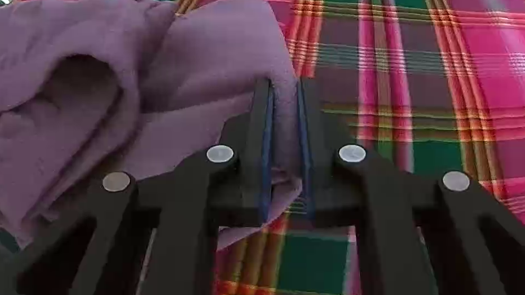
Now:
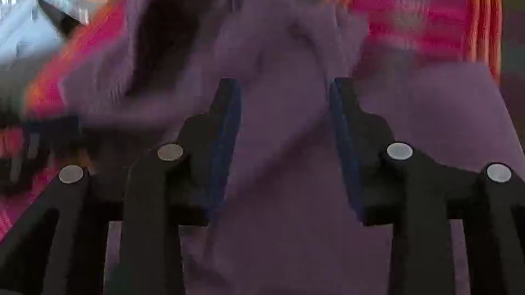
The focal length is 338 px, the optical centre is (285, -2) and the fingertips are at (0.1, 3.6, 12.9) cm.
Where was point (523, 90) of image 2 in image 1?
[337, 77]
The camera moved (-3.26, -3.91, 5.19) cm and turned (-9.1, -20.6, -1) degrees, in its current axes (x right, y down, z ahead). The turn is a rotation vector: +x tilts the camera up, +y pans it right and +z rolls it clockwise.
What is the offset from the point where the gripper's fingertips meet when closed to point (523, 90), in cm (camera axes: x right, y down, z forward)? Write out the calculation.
Match in image 1: (337, 77)
Lens distortion: too large to triangulate
Estimated depth ~ 18.6 cm
Right of the camera ~ 16.5 cm
Down from the camera ~ 6.4 cm
From the fingertips = (right, down, depth) - fingertips = (16.5, 6.4, 18.6) - (0.1, 3.6, 12.9) = (16.4, 2.8, 5.7) cm
Between the fingers? no
